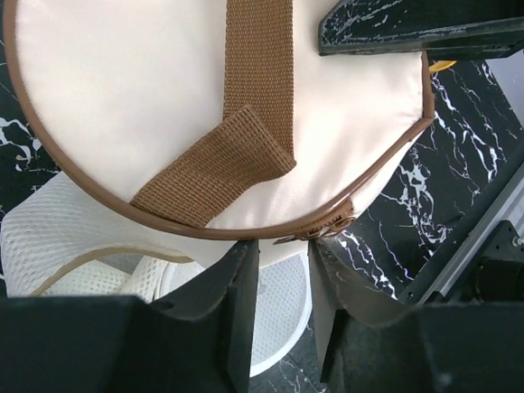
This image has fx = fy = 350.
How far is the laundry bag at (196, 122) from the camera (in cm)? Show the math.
Real size ≈ 15.1 cm
Edges: (30, 122), (430, 122)
Size in pixels = 430 − 30 = 400 px
Distance = focal length × real size / size in pixels = 350 × 15.1 / 400 = 13.2 cm
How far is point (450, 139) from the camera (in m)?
0.497
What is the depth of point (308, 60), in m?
0.148
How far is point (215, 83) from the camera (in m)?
0.136
